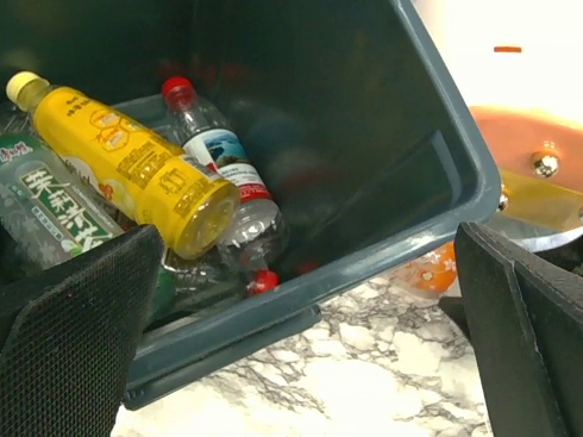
Input: fingertips—the marble at column 367, row 382 distance?
(A) 268 mm
(B) 643 mm
(C) 173 mm
(D) 415 mm
Output: D
Input: Under 500 mm from my fingertips to the yellow bottle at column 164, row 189?
(A) Yes
(B) No
Output: A
